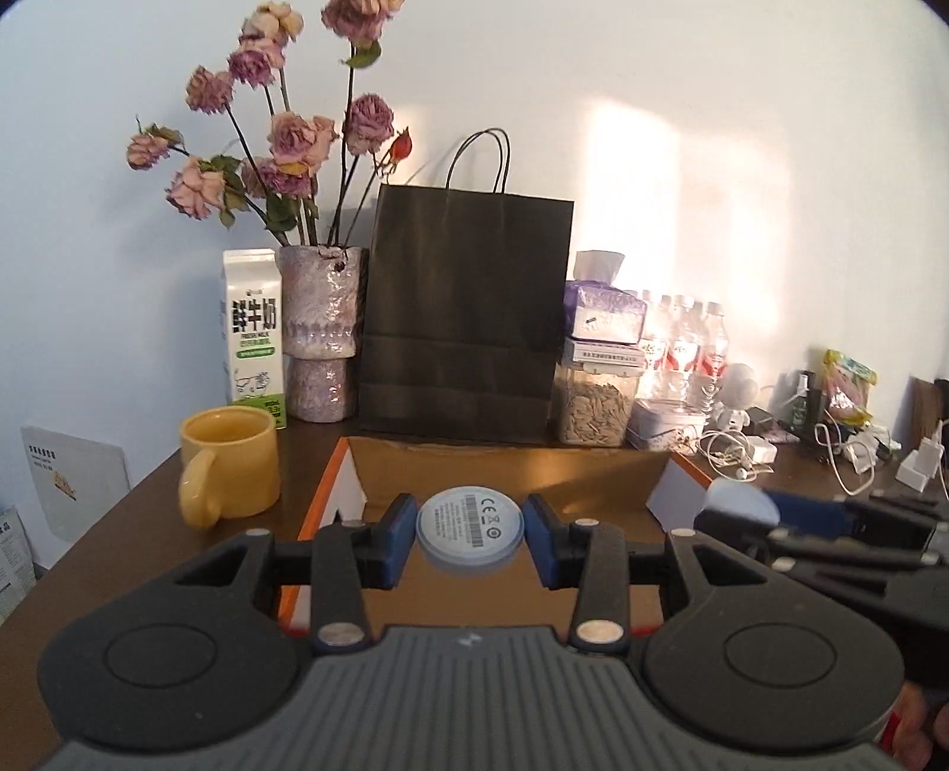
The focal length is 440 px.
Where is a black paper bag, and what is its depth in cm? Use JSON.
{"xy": [467, 321], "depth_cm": 56.3}
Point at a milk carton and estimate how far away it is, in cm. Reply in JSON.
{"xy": [254, 338], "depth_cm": 49.7}
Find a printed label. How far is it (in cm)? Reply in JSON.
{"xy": [470, 528], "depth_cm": 13.2}
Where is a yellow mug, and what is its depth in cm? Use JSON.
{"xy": [231, 474], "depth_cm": 33.5}
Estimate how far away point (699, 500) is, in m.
0.360
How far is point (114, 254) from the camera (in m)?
0.601
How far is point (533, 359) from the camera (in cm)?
57.1
